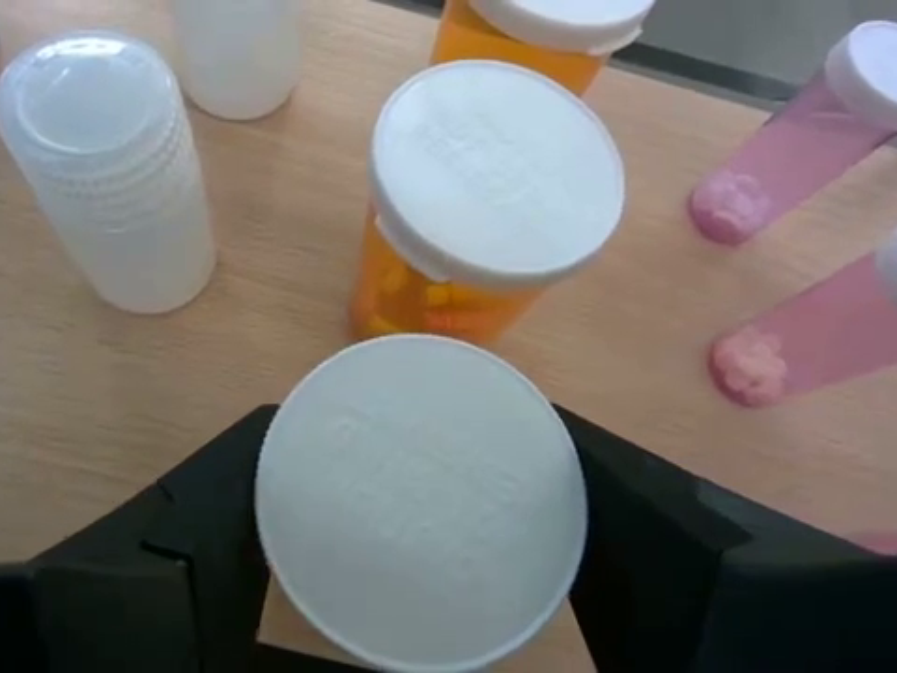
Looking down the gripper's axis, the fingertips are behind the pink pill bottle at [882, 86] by 1.8 in.
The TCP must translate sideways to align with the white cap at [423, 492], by 0.1 in left.
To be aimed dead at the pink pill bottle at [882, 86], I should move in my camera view up.
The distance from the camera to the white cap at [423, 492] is 3.3 in.
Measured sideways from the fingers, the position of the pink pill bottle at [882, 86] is 4.0 in right.
